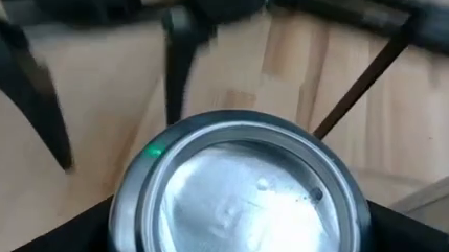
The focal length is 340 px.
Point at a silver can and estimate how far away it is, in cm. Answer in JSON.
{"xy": [241, 251], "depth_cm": 7.6}
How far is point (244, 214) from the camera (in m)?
0.08
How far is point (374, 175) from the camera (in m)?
0.30
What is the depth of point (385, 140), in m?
0.32
